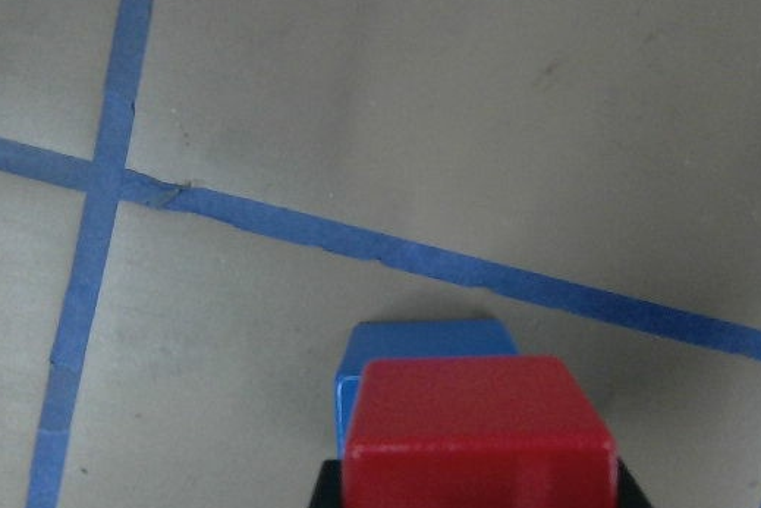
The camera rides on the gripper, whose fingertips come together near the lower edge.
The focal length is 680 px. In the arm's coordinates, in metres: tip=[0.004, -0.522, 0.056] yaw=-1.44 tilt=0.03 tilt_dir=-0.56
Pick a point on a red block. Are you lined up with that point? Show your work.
Red block: at (480, 469)
Spot straight below the gripper: (469, 494)
Offset right in the image ≈ 0.000 m
Offset up in the image ≈ 0.017 m
Image right, in the arm's axes = (cos(yaw), sin(yaw)) = (cos(-1.44), sin(-1.44)) = (0.130, -0.991)
Image up, in the arm's axes = (-sin(yaw), cos(yaw)) = (0.991, 0.130)
Move = offset right · image right + offset up · image up = 0.000 · (0.130, -0.991) + 0.017 · (0.991, 0.130) = (0.017, 0.002) m
Target = tip + move = (0.004, -0.522) + (0.017, 0.002) = (0.021, -0.520) m
Length of the move = √(0.017² + 0.002²) = 0.017 m
Lined up (within 0.02 m)? 0.017 < 0.02, so yes
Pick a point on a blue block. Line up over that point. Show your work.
Blue block: at (472, 336)
Spot straight below the gripper: (469, 494)
Offset right in the image ≈ 0.006 m
Offset up in the image ≈ 0.027 m
Image right, in the arm's axes = (cos(yaw), sin(yaw)) = (cos(-1.44), sin(-1.44)) = (0.130, -0.991)
Image up, in the arm's axes = (-sin(yaw), cos(yaw)) = (0.991, 0.130)
Move = offset right · image right + offset up · image up = 0.006 · (0.130, -0.991) + 0.027 · (0.991, 0.130) = (0.028, -0.002) m
Target = tip + move = (0.004, -0.522) + (0.028, -0.002) = (0.032, -0.524) m
Length of the move = √(0.028² + (-0.002)²) = 0.028 m
Lined up already (within 0.02 m)? 0.028 ≥ 0.02, so no
